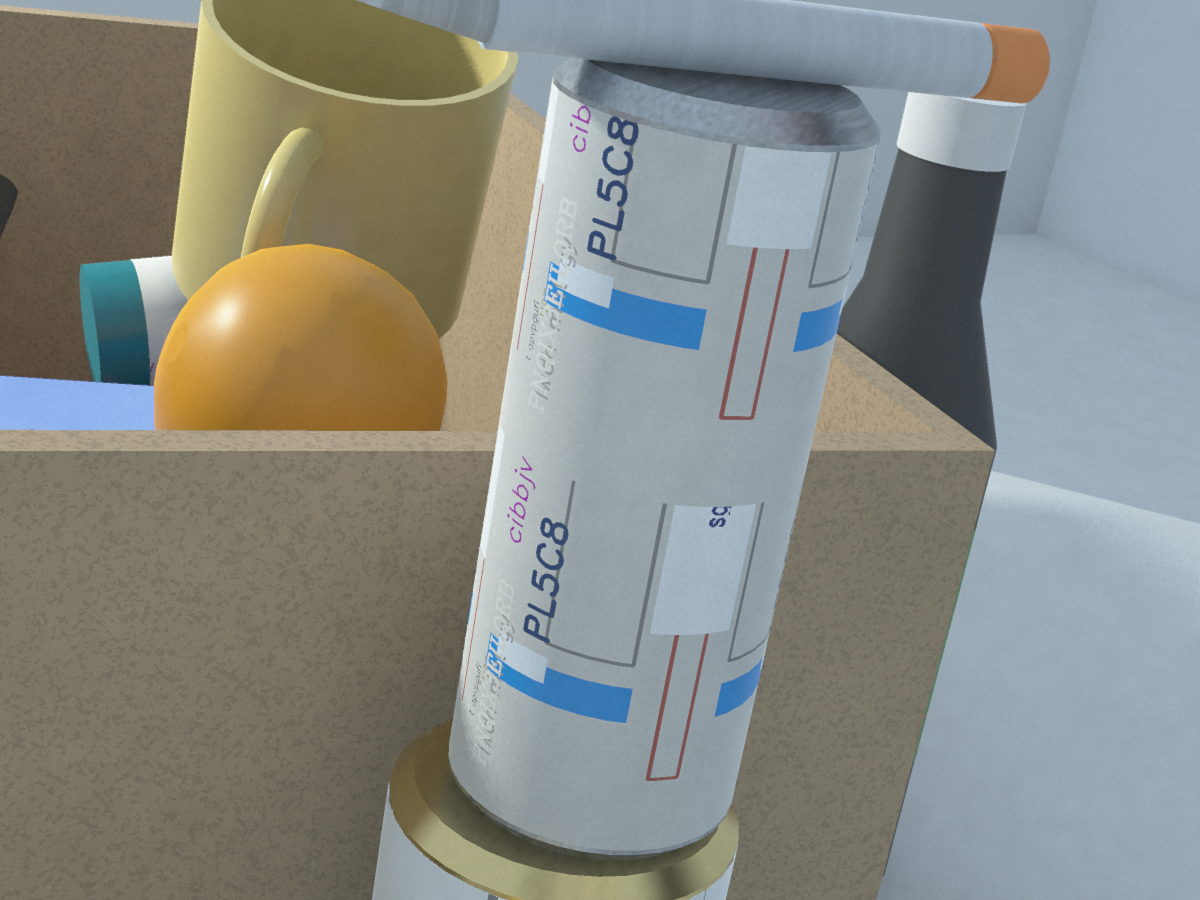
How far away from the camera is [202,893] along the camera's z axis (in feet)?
1.25

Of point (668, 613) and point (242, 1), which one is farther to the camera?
point (242, 1)

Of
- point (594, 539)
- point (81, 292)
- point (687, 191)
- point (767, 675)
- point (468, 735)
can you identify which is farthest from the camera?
point (81, 292)

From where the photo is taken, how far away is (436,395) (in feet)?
1.47

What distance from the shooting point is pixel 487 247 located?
2.224ft

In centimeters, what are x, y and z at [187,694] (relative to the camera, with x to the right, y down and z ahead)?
(-8.0, 4.7, 36.1)

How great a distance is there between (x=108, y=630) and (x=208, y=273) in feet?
0.72

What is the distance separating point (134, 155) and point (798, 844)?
405 millimetres

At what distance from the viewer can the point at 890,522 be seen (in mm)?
410

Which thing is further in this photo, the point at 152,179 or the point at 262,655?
the point at 152,179

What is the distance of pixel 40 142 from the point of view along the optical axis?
2.275 ft

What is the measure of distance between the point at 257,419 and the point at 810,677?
0.14 m

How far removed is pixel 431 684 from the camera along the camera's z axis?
0.38 metres

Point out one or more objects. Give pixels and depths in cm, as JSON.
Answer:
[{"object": "can", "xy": [652, 446], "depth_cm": 29.3}]

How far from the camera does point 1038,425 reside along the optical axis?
3045mm

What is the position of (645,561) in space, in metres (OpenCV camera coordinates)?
(0.007, 0.018, 0.300)

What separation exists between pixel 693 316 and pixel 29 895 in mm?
185

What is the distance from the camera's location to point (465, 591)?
376mm
